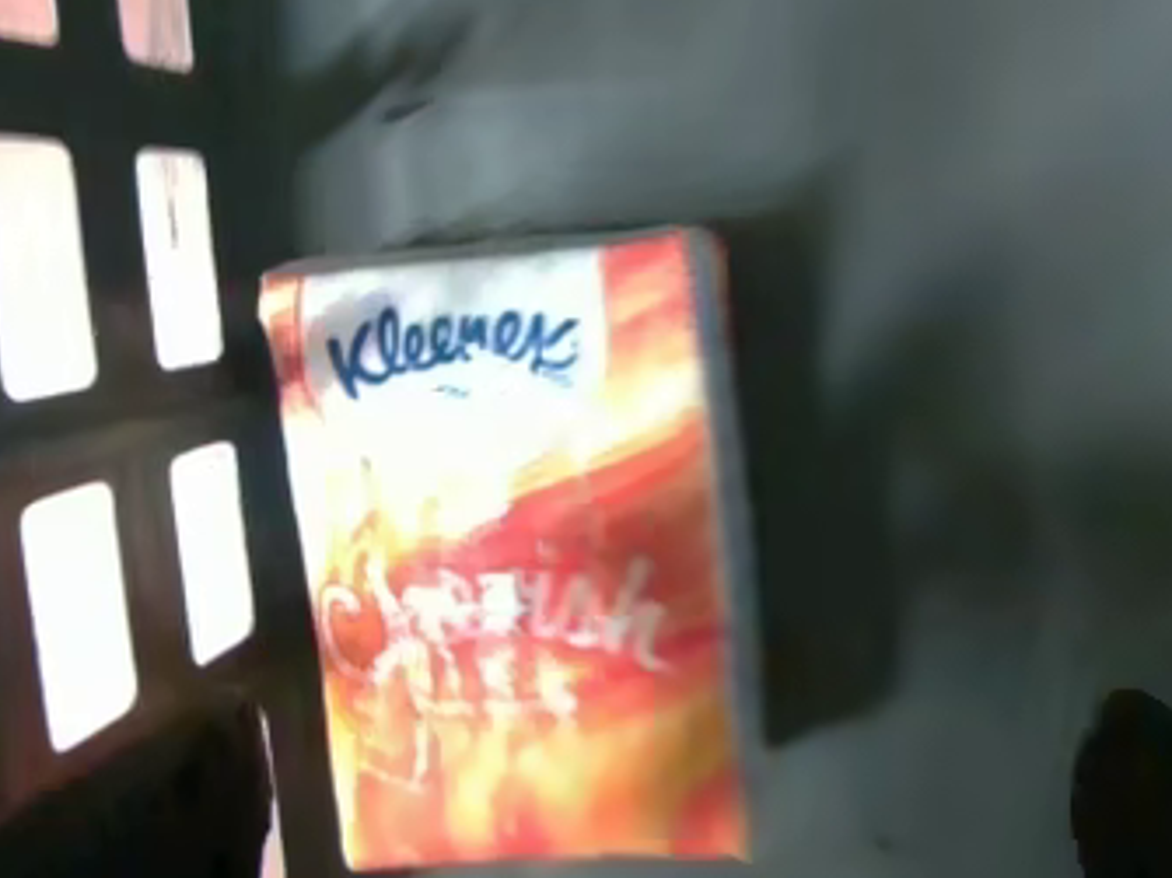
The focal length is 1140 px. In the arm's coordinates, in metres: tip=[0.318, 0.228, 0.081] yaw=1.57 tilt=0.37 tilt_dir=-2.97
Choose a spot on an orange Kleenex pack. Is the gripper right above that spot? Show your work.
Orange Kleenex pack: at (516, 543)
Where the gripper would land: (672, 632)
Offset right in the picture ≈ -0.018 m
Offset up in the picture ≈ 0.010 m
Picture right, in the arm's axes = (cos(yaw), sin(yaw)) = (cos(1.57), sin(1.57)) = (0.001, 1.000)
Picture up, in the arm's axes = (-sin(yaw), cos(yaw)) = (-1.000, 0.001)
Move = offset right * picture right + offset up * picture up = -0.018 * (0.001, 1.000) + 0.010 * (-1.000, 0.001) = (-0.010, -0.018) m
Goal = tip + move = (0.318, 0.228) + (-0.010, -0.018) = (0.308, 0.210) m
Length of the move = sqrt((-0.010)^2 + (-0.018)^2) = 0.021 m
Lined up (within 0.02 m)? 0.021 >= 0.02, so no
